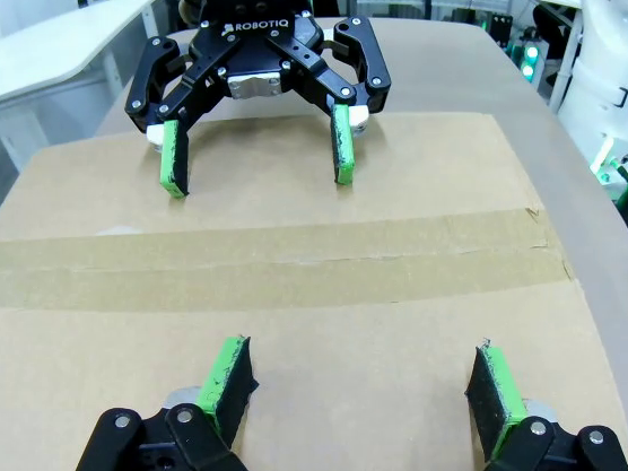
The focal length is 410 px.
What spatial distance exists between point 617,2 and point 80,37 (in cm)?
108.4

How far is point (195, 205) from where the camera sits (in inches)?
8.58

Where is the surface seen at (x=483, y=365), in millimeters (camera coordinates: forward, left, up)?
(117, -53, -41)

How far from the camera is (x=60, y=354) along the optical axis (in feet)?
0.526

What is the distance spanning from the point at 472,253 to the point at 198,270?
0.427ft

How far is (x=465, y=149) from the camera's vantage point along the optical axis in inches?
9.27

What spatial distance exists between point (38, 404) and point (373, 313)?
6.11 inches

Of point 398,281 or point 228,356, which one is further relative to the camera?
point 398,281

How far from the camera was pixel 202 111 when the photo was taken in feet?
0.766

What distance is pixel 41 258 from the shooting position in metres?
0.199

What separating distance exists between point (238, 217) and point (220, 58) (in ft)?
0.302

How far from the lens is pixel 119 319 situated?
0.566 ft

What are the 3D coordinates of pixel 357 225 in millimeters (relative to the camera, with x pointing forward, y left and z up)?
(201, -21, 5)

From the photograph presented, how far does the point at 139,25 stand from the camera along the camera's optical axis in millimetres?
1232

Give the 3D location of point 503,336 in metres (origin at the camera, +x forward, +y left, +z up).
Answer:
(0.155, -0.079, -0.042)

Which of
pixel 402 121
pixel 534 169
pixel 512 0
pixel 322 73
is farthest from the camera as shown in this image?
pixel 512 0

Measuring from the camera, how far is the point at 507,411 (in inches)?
3.71

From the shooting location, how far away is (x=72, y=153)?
0.263 metres

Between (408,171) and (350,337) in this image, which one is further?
(408,171)

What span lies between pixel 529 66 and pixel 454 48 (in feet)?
4.958

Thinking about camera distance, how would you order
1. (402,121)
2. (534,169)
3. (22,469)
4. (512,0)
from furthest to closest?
1. (512,0)
2. (534,169)
3. (402,121)
4. (22,469)

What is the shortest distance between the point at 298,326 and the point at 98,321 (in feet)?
0.312

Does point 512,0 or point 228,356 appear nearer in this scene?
point 228,356
